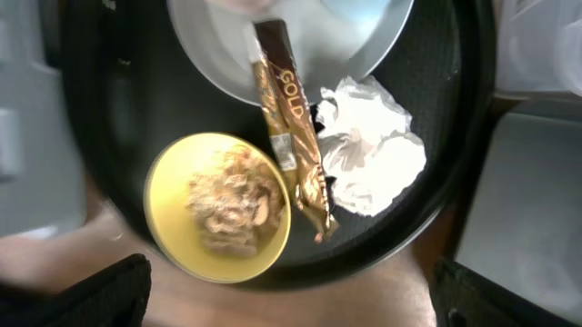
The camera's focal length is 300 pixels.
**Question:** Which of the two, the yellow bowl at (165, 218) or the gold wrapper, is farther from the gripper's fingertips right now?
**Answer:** yellow bowl

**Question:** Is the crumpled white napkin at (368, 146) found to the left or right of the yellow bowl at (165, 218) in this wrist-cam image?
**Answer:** right

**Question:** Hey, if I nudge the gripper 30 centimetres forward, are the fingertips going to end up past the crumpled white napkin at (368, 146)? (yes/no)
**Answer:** Yes.

